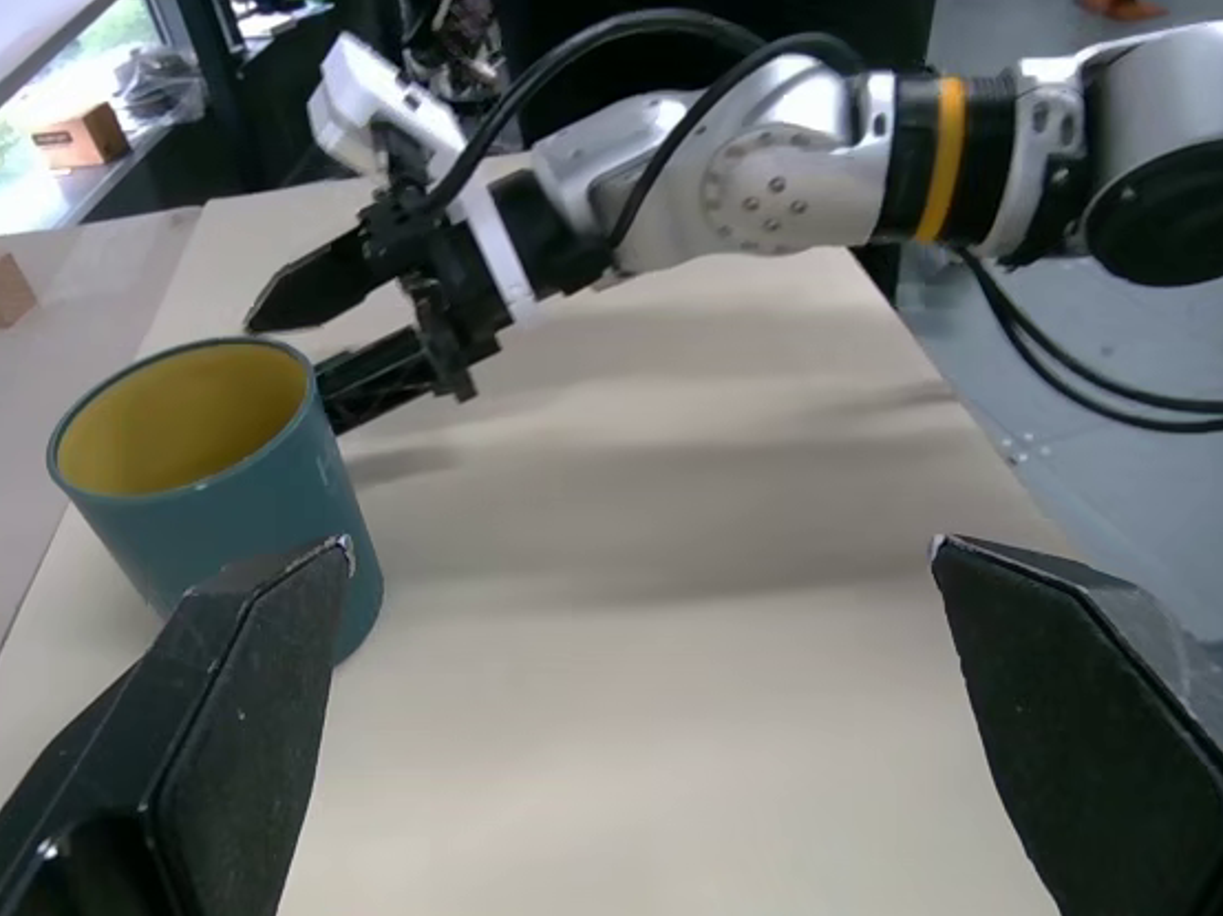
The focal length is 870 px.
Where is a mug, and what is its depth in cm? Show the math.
Pixel: (219, 495)
Edge pixels: (110, 555), (348, 473)
Size in the image = √((348 - 110)² + (555 - 473)²) = 252 px
Real size ≈ 8.0 cm
Depth = focal length · real size / size in the image = 870 · 8.0 / 252 = 27.6 cm
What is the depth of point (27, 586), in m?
0.366
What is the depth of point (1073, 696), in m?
0.077
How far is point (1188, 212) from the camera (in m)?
0.278
